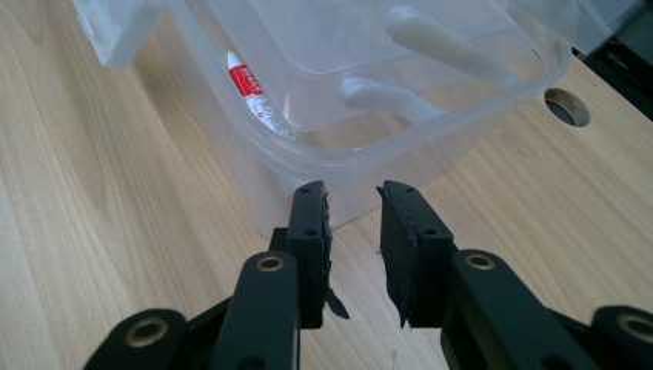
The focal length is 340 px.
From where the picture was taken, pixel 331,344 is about 18.1 centimetres away.
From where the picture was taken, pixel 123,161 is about 20.5 centimetres away.
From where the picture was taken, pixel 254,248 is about 19.7 centimetres away.
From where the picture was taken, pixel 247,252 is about 19.5 centimetres away.
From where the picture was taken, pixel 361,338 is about 18.5 centimetres away.
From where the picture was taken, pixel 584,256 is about 24.2 centimetres away.
